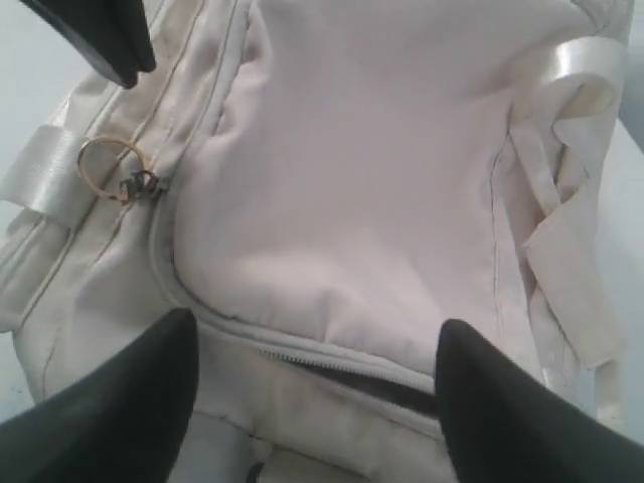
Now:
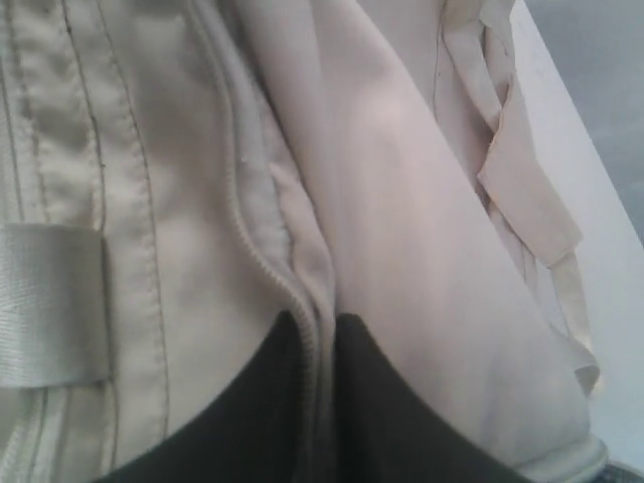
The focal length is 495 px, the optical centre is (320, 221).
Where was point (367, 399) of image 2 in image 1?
on the gripper
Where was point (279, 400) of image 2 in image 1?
on the gripper
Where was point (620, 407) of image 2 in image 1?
out of view
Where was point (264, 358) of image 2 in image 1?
on the gripper
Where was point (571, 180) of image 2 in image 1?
out of view
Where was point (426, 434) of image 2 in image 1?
on the gripper
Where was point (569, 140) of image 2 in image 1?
out of view
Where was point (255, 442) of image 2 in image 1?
on the gripper
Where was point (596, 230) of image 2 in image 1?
out of view
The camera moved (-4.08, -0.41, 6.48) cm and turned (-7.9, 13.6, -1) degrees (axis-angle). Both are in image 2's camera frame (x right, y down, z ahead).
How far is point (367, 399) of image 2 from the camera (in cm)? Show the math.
Match in image 1: it moves with the camera, so can't triangulate
Estimated depth ≈ 8.1 cm
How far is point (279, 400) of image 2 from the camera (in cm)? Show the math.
Match in image 1: it moves with the camera, so can't triangulate
Estimated depth ≈ 8.0 cm
